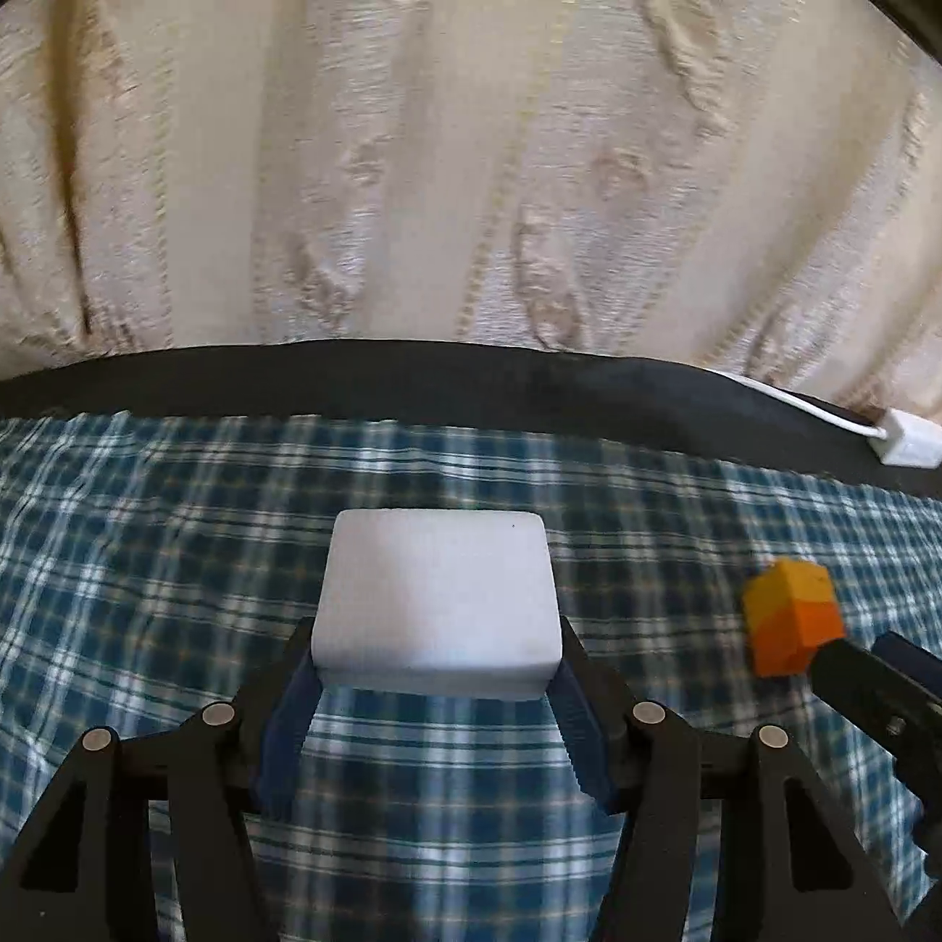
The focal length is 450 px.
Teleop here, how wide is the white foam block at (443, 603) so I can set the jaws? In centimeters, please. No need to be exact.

It measures about 6 centimeters.

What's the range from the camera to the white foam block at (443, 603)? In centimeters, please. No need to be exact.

Its depth is about 10 centimeters.

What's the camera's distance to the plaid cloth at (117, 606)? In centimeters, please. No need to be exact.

It's 14 centimeters away.

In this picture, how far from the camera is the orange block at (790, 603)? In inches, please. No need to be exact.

It's 5 inches away.

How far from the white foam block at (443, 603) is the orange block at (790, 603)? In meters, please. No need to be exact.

It's about 0.14 meters.

